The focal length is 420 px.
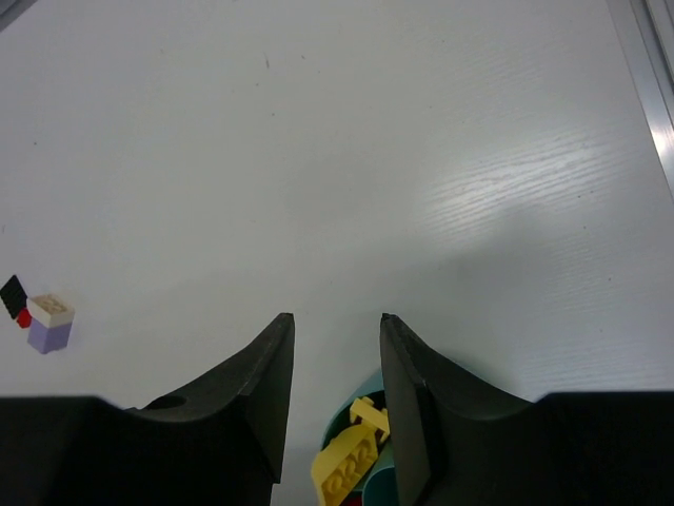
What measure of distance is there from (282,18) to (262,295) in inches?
10.59

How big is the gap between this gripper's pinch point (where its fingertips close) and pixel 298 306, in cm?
27.1

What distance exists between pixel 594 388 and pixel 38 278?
0.666 metres

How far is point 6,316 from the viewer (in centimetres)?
59.7

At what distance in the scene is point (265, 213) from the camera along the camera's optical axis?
0.417m

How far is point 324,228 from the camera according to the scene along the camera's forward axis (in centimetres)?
39.5

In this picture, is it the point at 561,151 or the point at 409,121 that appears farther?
the point at 409,121

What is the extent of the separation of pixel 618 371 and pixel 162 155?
1.581ft

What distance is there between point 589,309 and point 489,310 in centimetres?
7.5

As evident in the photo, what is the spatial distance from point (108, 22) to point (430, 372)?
0.556 m

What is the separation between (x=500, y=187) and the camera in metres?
0.334

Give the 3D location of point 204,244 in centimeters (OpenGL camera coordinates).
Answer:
(-15.2, 1.6, -45.0)

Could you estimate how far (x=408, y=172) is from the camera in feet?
1.181

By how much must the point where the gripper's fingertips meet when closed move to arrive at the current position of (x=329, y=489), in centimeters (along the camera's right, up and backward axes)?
(-0.8, -14.0, -13.8)

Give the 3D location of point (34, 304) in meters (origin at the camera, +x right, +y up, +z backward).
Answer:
(-0.398, -0.059, -0.525)

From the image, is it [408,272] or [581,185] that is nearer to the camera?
[581,185]

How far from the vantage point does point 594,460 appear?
31 mm

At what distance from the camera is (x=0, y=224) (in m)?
0.578

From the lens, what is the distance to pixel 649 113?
293 mm

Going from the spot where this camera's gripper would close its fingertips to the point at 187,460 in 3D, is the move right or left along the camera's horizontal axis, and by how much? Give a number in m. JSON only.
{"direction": "left", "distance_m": 0.017}

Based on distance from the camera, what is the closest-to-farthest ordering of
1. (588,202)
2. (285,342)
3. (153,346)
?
(285,342), (588,202), (153,346)

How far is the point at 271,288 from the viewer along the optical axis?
42.5 cm

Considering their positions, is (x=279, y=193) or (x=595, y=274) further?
(x=279, y=193)

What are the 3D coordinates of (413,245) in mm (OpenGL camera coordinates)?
(60, 12, -366)

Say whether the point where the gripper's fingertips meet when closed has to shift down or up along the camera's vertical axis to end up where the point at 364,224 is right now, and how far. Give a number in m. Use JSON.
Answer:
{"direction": "up", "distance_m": 0.053}

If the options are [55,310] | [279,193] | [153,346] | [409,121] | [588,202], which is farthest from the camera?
[55,310]

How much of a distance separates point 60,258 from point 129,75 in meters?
0.257
